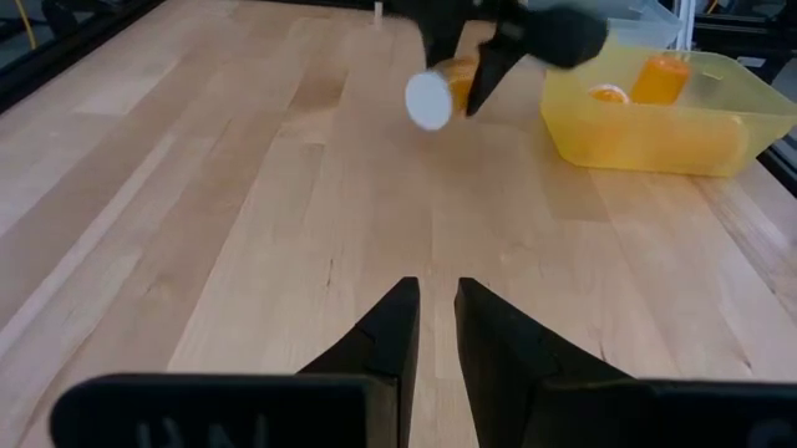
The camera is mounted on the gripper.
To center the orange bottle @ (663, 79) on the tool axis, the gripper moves 24.8 centimetres right and 5.9 centimetres up.
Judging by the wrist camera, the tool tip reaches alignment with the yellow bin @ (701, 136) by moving up.
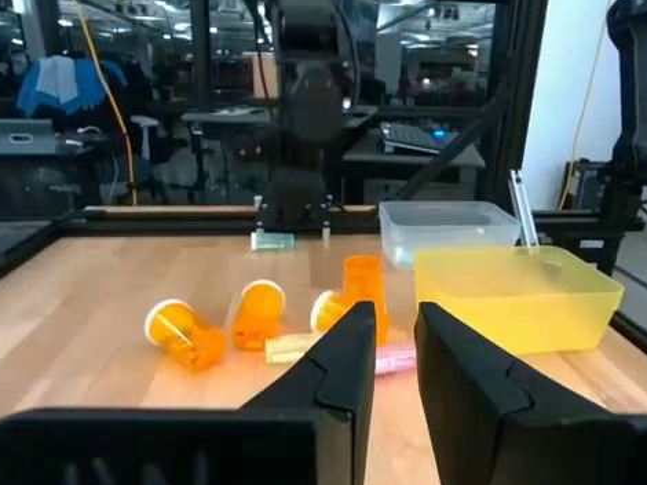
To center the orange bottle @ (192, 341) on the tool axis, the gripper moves 15.6 centimetres left and 15.7 centimetres down.
